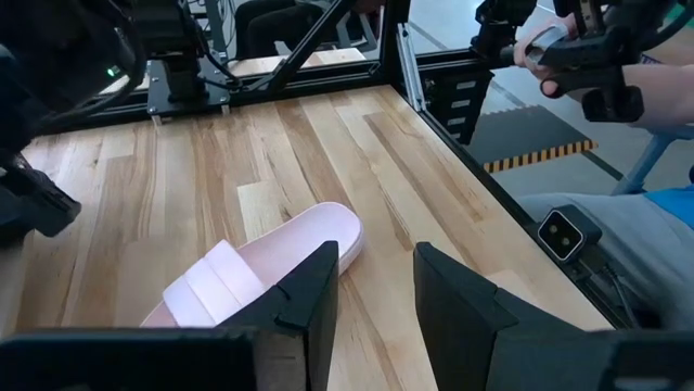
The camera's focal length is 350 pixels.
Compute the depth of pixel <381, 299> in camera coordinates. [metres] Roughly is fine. The depth is 0.36 metres.
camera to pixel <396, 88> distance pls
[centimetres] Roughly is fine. About 69 centimetres.
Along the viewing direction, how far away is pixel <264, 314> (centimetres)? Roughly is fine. 6 centimetres from the camera.
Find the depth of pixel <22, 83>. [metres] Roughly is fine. Looks like 0.25 metres.
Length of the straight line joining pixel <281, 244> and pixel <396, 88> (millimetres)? Looks like 442 millimetres.
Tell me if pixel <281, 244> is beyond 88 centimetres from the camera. nope
